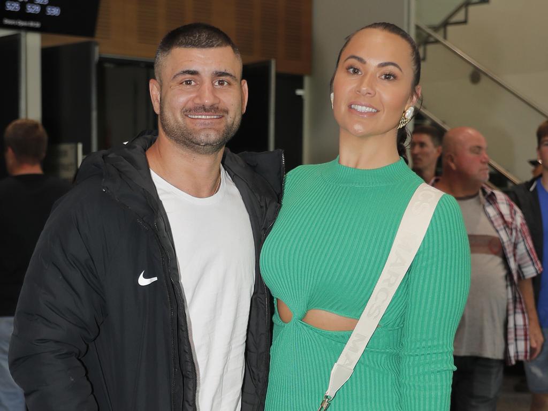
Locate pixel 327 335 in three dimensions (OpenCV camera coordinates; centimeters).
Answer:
(14, 34, 175)

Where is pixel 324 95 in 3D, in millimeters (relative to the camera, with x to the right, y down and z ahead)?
(553, -1203, 7359)

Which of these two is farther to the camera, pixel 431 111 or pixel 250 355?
pixel 431 111

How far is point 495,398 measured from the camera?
3557mm

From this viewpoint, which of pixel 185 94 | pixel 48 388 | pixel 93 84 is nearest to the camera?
pixel 48 388

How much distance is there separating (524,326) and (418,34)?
3.21 metres

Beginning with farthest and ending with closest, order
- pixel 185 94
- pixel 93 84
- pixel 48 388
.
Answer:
pixel 93 84 > pixel 185 94 > pixel 48 388

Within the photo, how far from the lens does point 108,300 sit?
1651 millimetres

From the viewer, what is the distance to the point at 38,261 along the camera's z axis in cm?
162

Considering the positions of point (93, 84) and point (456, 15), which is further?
point (456, 15)

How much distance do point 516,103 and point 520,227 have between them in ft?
9.36

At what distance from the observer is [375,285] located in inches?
65.8

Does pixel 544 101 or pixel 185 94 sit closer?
pixel 185 94

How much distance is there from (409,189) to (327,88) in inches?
223

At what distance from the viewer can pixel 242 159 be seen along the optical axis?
87.3 inches

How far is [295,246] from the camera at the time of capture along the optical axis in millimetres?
1815

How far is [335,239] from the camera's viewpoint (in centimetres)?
176

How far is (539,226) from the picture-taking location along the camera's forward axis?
381cm

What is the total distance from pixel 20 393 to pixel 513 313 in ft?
8.89

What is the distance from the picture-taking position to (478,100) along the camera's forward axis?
620 centimetres

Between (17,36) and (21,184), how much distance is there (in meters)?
1.79

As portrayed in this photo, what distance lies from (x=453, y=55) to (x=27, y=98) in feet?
12.4

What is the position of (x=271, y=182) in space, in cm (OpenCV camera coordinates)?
(-1, -7, 214)
